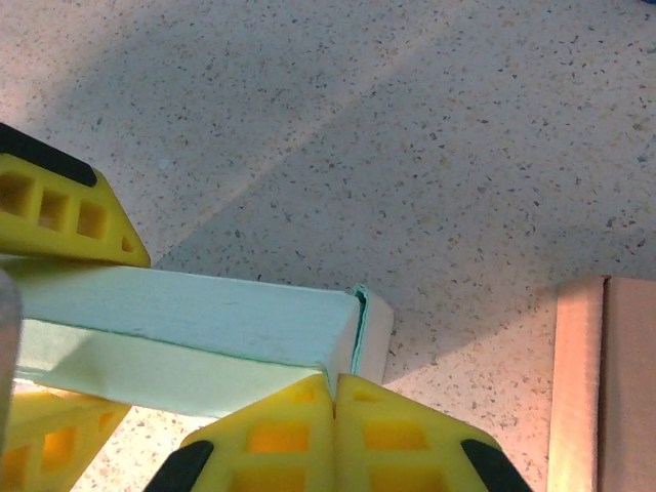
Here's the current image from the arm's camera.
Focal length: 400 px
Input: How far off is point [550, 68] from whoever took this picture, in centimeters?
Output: 21.7 cm
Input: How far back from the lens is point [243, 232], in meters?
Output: 0.234 m
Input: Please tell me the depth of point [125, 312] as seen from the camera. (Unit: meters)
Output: 0.109 m
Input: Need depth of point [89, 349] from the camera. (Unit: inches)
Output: 4.3 in
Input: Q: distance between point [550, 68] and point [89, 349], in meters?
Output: 0.250 m
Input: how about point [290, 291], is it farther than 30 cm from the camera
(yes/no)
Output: No
